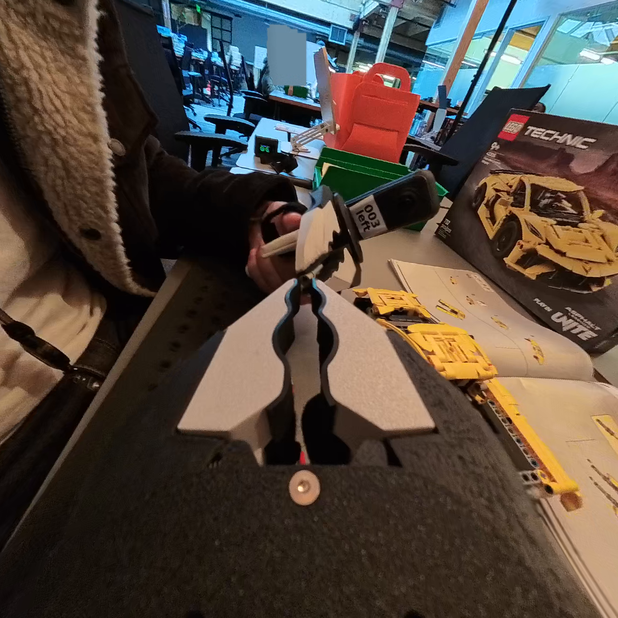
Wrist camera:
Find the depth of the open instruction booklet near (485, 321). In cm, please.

~38.0cm.

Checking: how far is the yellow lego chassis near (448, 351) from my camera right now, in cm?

~23.3cm.

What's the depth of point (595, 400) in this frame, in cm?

~28.9cm.

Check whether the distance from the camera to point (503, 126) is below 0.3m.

Nope.

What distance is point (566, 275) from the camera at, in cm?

~40.7cm.

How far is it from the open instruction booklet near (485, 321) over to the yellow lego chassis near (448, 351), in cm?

~20.0cm.

